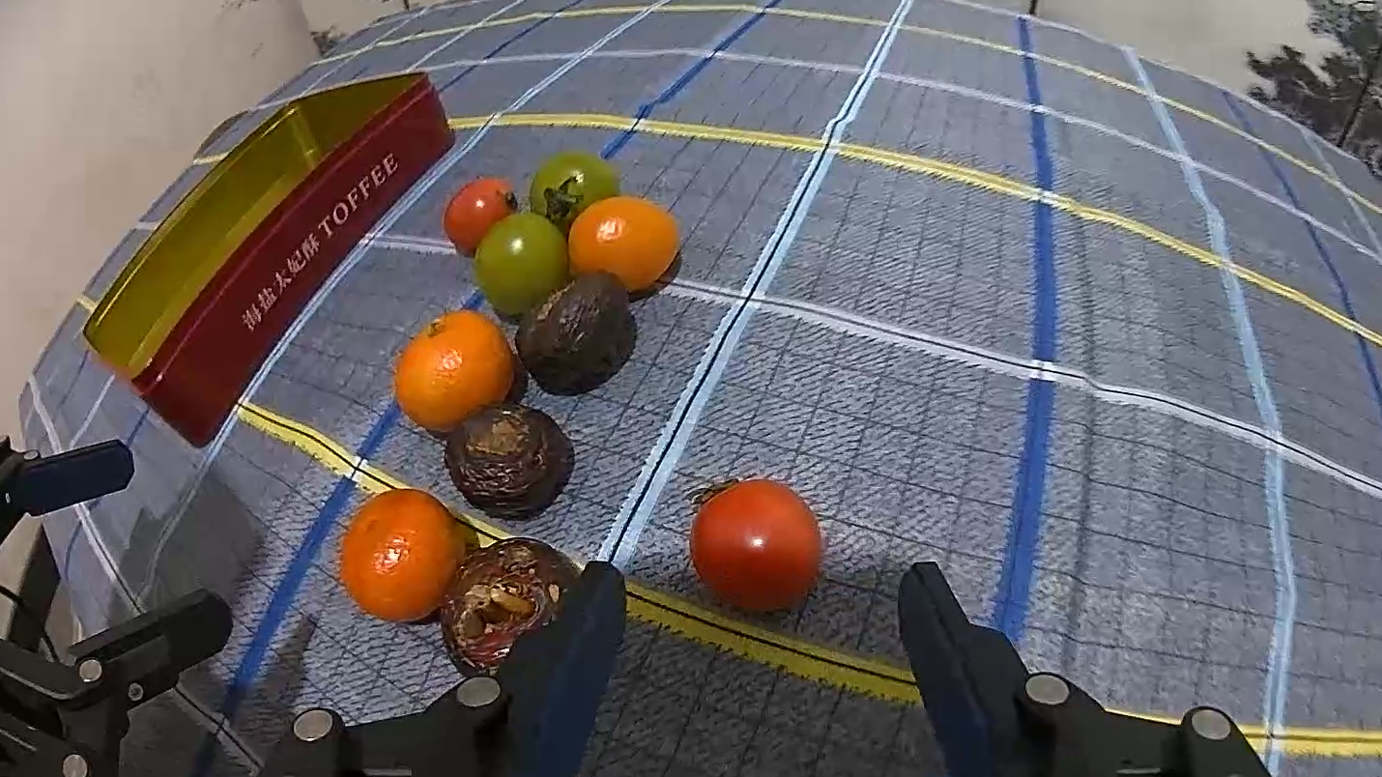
Question: 70 mm: is the red tomato near <752, 534> wider than that? Answer yes or no.
Answer: No.

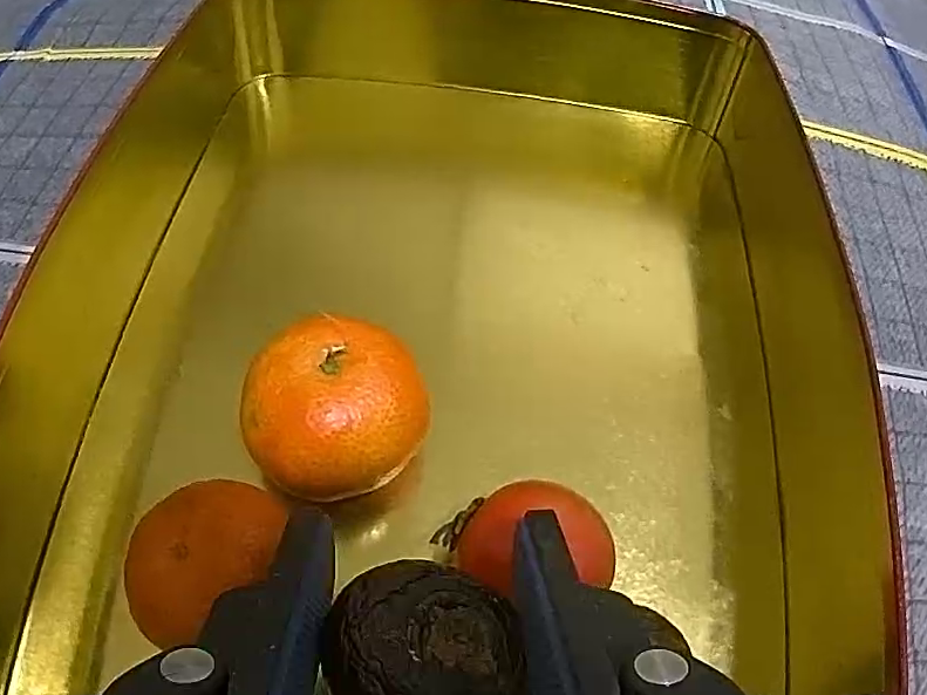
Question: 80 mm: is the small orange fruit near <334, 401> wider than that? Answer yes or no.
Answer: No.

